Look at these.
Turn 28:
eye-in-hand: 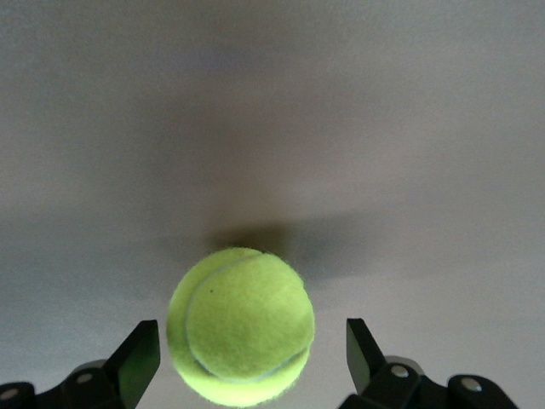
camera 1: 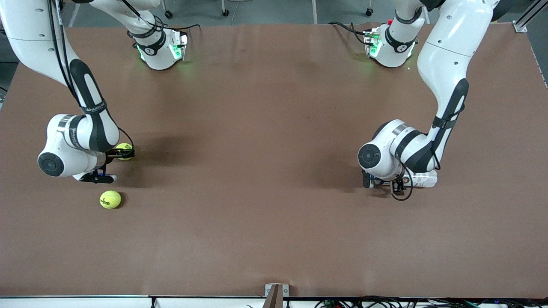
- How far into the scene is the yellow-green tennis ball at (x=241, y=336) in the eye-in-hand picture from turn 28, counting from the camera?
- 123 millimetres.
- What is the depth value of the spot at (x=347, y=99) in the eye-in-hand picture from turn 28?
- 130 millimetres.
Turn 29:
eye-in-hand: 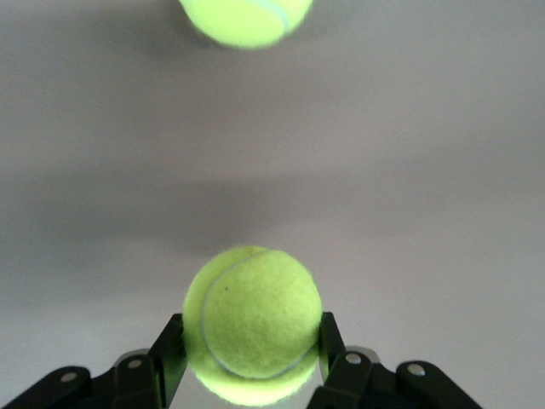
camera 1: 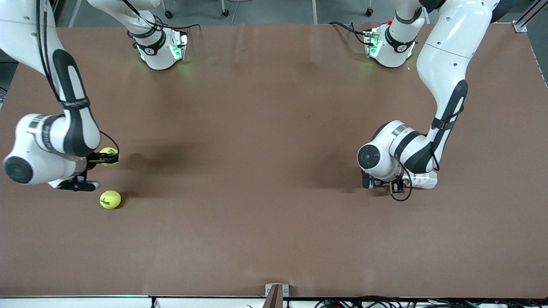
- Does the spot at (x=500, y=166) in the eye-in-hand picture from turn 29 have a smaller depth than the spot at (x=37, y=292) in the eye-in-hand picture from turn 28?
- No.
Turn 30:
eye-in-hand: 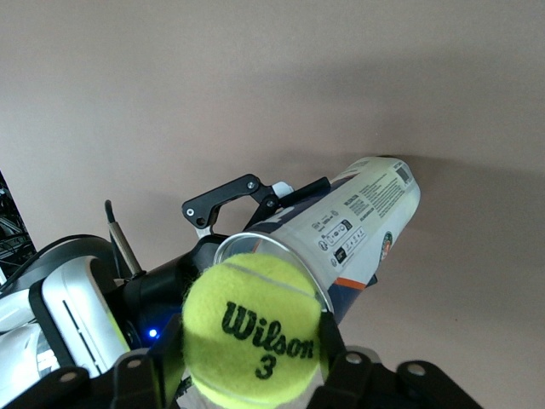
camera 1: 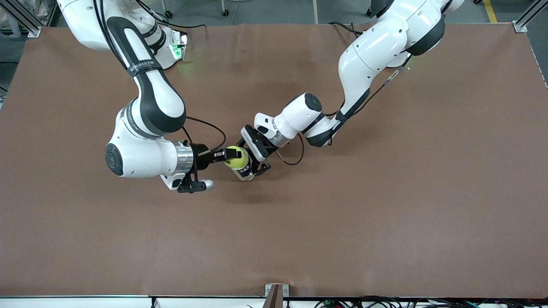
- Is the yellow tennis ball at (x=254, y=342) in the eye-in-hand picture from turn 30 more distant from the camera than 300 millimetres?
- No.
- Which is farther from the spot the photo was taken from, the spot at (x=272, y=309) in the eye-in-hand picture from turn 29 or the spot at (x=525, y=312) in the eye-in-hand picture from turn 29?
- The spot at (x=525, y=312) in the eye-in-hand picture from turn 29.
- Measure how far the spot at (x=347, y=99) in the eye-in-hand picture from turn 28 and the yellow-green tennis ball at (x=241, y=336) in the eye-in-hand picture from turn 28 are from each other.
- 100 millimetres.
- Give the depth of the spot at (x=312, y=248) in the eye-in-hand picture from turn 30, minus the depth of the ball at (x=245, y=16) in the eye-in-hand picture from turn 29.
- 32 millimetres.
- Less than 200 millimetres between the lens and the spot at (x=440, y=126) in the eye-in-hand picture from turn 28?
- Yes.
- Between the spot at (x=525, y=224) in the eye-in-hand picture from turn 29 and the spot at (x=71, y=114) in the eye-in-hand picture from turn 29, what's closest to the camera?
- The spot at (x=71, y=114) in the eye-in-hand picture from turn 29.
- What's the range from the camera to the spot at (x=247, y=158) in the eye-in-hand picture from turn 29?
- 236 millimetres.
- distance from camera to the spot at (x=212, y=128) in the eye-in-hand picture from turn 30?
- 446 millimetres.
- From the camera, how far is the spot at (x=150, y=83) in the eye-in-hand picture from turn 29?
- 207 millimetres.
